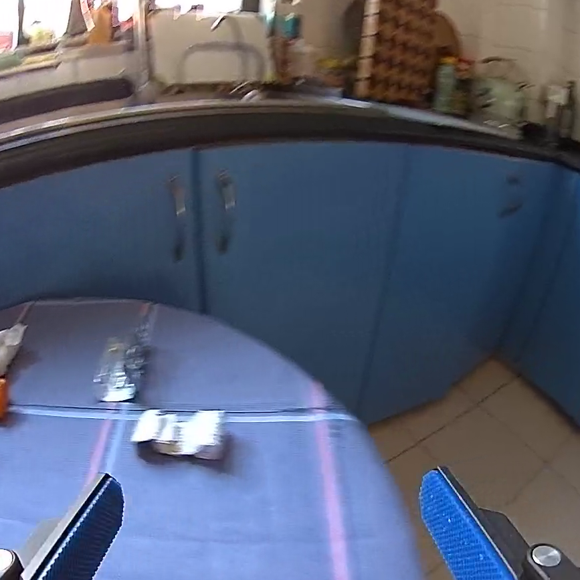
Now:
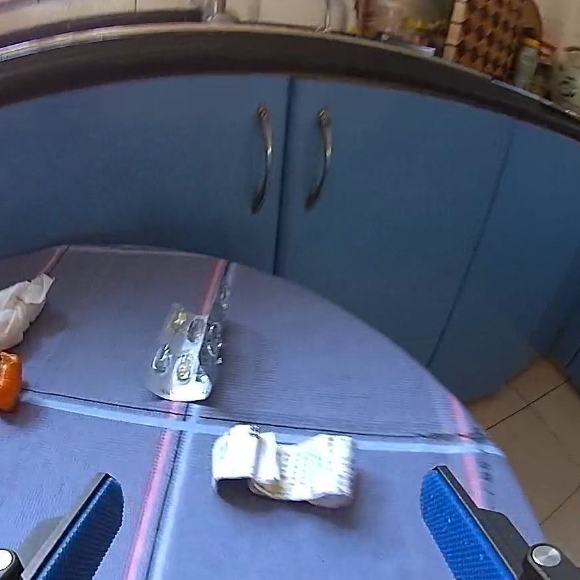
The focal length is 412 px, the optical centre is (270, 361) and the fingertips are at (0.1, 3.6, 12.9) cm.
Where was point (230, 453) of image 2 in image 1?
[139, 428]
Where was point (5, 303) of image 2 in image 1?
out of view
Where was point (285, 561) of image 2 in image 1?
[180, 495]
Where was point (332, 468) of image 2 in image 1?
[208, 432]
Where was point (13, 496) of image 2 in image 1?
[7, 474]
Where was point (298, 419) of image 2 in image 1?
[194, 406]
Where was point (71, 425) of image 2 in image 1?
[43, 423]
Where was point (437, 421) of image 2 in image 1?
[298, 399]
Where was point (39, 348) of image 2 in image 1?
[18, 377]
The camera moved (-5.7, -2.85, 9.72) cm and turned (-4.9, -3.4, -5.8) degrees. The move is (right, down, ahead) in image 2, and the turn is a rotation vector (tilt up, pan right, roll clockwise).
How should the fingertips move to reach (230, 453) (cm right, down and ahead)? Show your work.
Same point in image 1: (139, 428)
Lens distortion: small
Without the rotation = (139, 428) rotated by (4.9, 3.4, 5.8) degrees = (162, 380)
Disparity in y = 380 - 453 = -73 px
Pixels from centre = 380 - 361 = 19 px
Depth = (focal length × move down - pixels from centre × move ahead) / disparity = (412 × (-2.85) - 19 × 9.72) / (-73) = (-1174.2 - 184.68) / (-73) = -1358.88 / (-73) = 18.6 cm
Right of the camera ≈ -1.9 cm
Down from the camera ≈ 4.3 cm
Offset = (right, down, depth) - fingertips = (-1.9, 4.3, 18.6) - (0.1, 3.6, 12.9) = (-2.0, 0.7, 5.7) cm
Between the fingers? no
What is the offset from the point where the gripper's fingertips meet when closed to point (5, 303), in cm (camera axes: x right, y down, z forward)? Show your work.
Same point in image 1: out of view, so can't triangulate
Depth ≈ 23.0 cm
Right of the camera ≈ -17.6 cm
Down from the camera ≈ -3.9 cm
Offset = (right, down, depth) - fingertips = (-17.6, -3.9, 23.0) - (0.1, 3.6, 12.9) = (-17.7, -7.5, 10.1) cm
Between the fingers? no
